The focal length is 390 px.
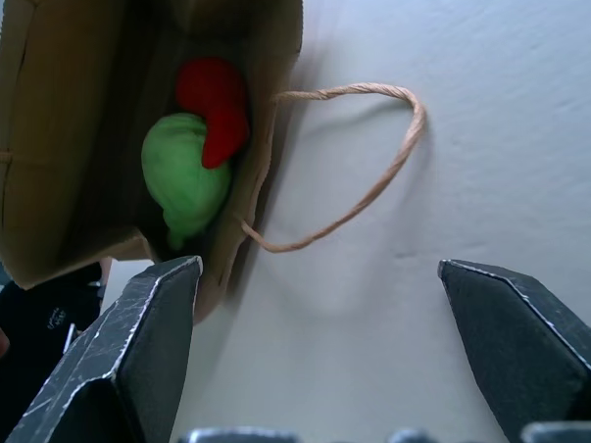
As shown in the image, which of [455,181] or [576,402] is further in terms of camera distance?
[455,181]

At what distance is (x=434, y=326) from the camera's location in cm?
11.0

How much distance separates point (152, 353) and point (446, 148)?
10.1 centimetres

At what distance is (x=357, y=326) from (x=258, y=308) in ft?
0.27

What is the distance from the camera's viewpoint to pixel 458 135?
0.389 ft

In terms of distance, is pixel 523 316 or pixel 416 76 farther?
pixel 416 76

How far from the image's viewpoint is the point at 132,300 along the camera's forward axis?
0.07 metres

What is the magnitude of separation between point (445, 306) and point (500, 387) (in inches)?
1.28

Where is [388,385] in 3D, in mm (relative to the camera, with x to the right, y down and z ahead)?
(29, 50, 118)

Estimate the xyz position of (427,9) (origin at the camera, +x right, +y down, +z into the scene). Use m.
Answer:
(0.049, -0.078, 0.142)

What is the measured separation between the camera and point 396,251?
129 millimetres

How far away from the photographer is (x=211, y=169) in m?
0.22

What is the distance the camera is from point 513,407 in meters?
0.07

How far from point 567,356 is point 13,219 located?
260 mm

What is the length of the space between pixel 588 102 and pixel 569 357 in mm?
65

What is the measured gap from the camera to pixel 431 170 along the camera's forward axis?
124mm

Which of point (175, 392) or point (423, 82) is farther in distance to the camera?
point (423, 82)

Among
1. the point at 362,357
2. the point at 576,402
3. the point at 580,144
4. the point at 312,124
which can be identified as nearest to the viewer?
the point at 576,402

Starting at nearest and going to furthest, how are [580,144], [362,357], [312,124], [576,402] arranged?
[576,402] < [580,144] < [362,357] < [312,124]

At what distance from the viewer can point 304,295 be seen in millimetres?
167

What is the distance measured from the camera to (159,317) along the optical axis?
0.224 ft

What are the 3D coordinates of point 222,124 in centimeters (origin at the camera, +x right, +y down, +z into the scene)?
(-4.1, -5.4, 21.7)

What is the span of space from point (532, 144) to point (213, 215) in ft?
0.57
